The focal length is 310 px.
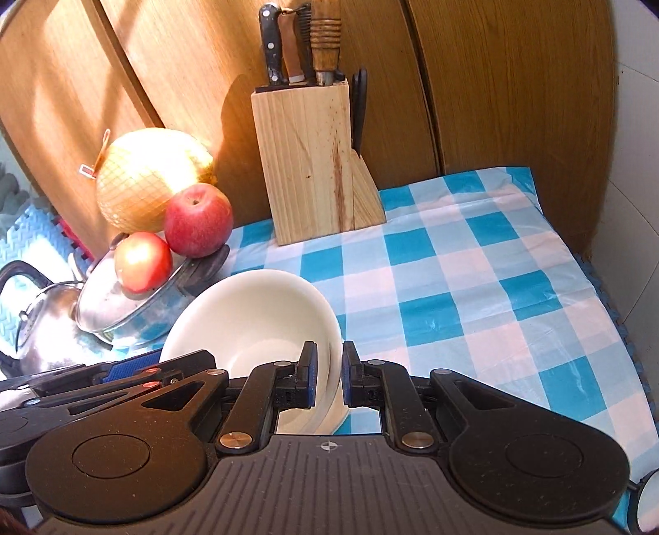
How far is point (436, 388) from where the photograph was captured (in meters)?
0.082

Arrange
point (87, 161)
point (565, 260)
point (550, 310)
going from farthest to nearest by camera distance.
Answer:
point (87, 161) → point (565, 260) → point (550, 310)

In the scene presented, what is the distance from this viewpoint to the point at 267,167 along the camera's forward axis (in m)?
0.355

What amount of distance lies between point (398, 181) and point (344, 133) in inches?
6.28

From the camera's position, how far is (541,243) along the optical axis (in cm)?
30.0

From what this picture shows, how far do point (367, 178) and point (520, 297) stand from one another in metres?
0.228

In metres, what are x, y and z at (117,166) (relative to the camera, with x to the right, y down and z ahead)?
(-0.246, -0.131, 0.280)

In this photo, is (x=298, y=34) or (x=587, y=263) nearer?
(x=298, y=34)

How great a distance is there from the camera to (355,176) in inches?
14.29

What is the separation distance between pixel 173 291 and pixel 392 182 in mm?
351

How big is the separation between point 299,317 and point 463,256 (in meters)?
0.237

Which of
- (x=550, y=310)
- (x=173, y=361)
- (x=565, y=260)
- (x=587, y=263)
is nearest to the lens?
(x=173, y=361)

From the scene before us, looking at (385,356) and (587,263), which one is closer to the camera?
(385,356)

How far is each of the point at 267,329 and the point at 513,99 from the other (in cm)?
44.7

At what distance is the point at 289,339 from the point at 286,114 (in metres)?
0.257

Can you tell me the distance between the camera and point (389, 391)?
79mm

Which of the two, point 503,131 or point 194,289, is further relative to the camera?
point 503,131

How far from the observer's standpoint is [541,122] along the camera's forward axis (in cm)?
34.7

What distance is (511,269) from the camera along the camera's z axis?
0.958ft

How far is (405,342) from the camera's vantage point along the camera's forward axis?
0.277 meters

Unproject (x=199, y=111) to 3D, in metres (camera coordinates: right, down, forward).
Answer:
(-0.183, -0.237, 0.361)

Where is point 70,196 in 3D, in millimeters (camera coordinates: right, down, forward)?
(-540, -173, 457)

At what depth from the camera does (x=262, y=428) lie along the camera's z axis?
2.41 inches
